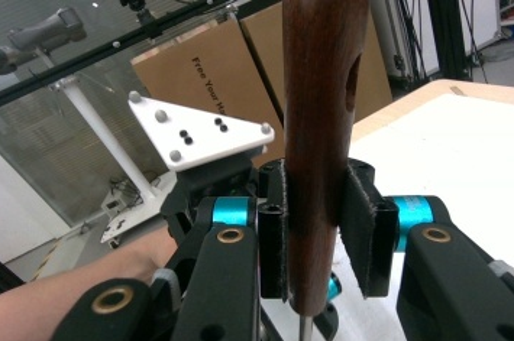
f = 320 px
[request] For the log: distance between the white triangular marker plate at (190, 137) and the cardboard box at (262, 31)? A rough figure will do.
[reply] 1844 mm.
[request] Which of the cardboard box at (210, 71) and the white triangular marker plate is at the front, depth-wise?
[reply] The white triangular marker plate.
